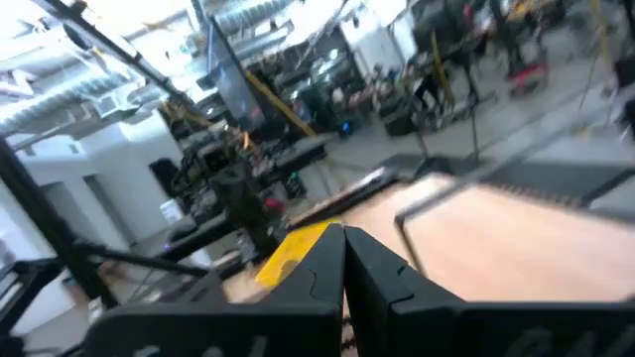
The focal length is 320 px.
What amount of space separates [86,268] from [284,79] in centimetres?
465.9

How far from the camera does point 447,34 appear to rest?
414.5cm

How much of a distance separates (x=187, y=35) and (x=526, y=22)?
4405mm

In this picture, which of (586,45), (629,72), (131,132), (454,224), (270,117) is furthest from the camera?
(131,132)

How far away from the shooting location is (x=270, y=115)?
1097mm

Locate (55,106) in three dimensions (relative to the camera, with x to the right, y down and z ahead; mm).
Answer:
(-3402, -973, 4153)

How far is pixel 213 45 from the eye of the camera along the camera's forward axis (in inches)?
45.75

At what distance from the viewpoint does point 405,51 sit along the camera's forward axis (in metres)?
4.628

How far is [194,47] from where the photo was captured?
4.287 m

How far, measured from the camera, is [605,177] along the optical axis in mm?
1826

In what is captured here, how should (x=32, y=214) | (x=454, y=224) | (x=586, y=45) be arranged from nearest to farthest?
(x=454, y=224) → (x=32, y=214) → (x=586, y=45)

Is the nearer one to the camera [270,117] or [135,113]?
[270,117]

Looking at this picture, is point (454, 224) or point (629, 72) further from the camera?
point (629, 72)

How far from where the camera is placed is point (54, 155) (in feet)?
14.515

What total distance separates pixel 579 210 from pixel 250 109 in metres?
1.041

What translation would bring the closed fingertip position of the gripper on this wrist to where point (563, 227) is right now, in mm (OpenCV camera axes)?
(241, 29, 215)

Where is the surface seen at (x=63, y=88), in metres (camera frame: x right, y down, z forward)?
(-3.087, -1.133, 3.902)

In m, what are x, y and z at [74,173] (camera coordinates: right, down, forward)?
(-3.418, -0.114, 4.520)

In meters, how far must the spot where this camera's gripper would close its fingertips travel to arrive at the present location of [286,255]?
0.507

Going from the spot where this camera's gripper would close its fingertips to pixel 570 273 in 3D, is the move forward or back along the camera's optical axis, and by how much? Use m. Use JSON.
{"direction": "forward", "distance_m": 0.159}

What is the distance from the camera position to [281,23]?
4889 millimetres

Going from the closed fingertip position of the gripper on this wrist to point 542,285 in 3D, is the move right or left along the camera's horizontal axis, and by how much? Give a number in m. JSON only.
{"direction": "right", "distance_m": 0.182}

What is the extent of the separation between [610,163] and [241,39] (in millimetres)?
4570

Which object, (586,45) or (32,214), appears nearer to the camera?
(32,214)

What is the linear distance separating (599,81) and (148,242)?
5.942 meters

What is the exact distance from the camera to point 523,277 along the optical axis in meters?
0.288

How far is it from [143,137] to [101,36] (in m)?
2.228
